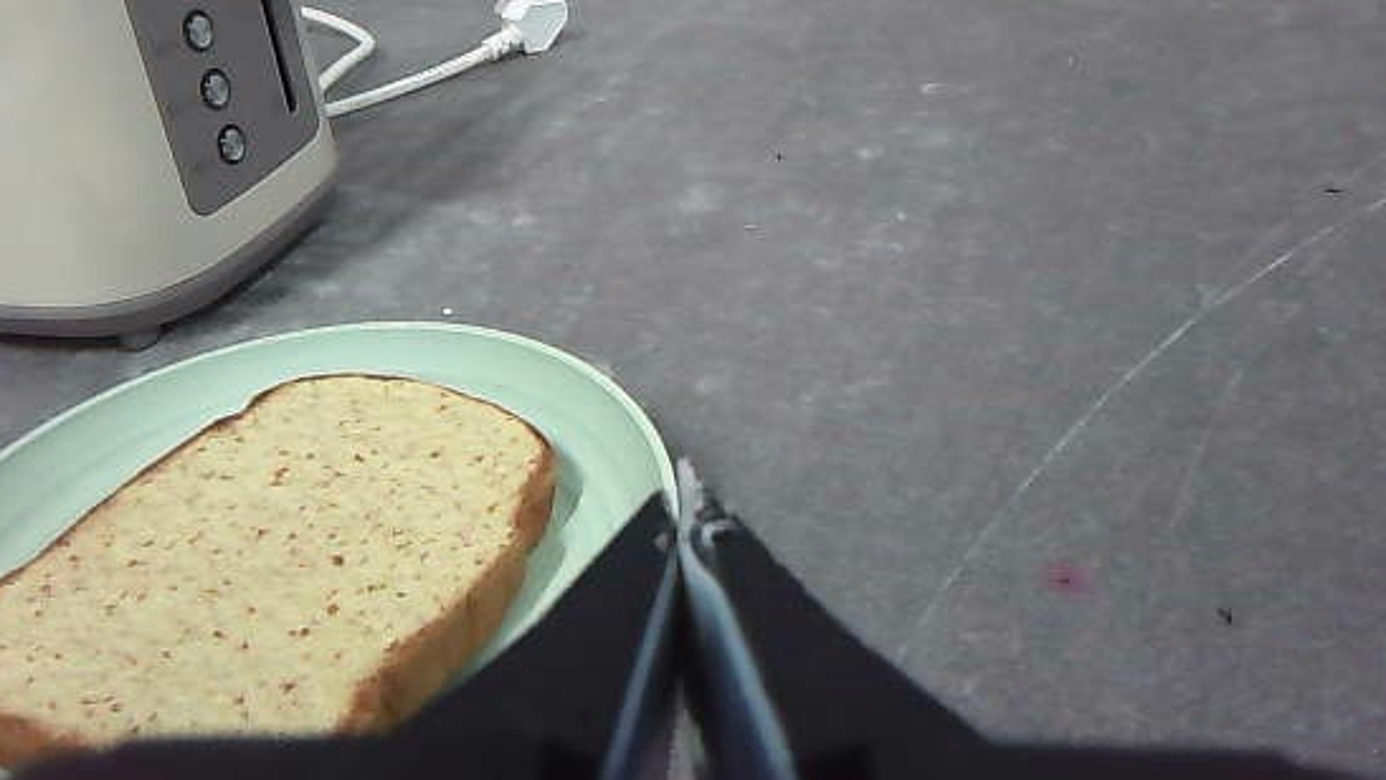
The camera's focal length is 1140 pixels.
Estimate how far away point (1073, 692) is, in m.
0.261
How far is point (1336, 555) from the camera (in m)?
0.291
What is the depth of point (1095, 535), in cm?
30.3
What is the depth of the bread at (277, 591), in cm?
27.1
